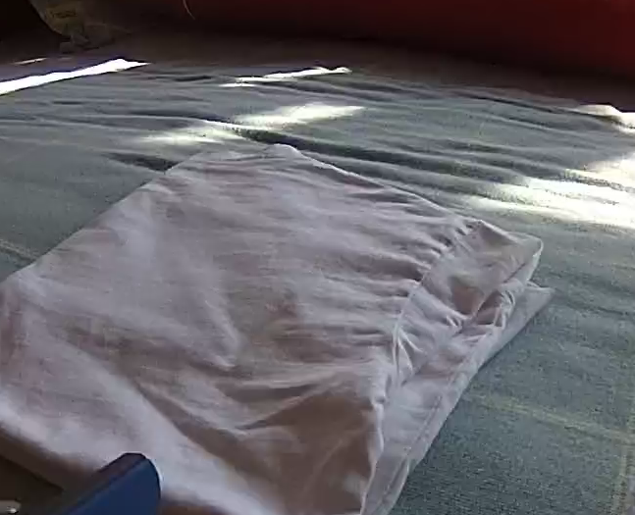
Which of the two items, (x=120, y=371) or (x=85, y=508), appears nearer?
(x=85, y=508)

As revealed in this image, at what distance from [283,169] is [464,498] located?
0.866 feet

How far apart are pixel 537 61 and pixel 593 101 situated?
0.363 feet

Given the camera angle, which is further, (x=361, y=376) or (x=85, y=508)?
(x=361, y=376)

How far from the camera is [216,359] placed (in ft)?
0.960

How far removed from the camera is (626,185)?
0.485 meters

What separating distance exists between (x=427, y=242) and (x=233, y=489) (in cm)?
17.5

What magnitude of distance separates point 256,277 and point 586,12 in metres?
0.563

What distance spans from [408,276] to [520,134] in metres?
0.288

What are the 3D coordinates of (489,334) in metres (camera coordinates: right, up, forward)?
(0.073, -0.033, 0.307)

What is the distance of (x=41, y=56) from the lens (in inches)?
35.48

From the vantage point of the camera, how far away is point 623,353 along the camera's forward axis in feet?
1.031

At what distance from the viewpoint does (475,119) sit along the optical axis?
60.6 centimetres

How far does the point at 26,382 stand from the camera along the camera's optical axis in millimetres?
283

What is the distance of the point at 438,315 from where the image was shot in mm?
312

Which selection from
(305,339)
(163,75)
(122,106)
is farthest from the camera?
(163,75)

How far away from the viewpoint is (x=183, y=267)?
356 millimetres

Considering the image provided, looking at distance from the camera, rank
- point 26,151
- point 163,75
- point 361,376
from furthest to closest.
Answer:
point 163,75
point 26,151
point 361,376

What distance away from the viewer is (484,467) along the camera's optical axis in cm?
25.2

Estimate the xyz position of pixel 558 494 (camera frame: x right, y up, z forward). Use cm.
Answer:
(8.3, -8.3, 23.7)

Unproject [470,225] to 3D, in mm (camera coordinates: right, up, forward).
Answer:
(80, 17, 379)

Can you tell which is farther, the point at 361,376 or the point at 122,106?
the point at 122,106

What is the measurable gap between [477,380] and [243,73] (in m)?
0.530
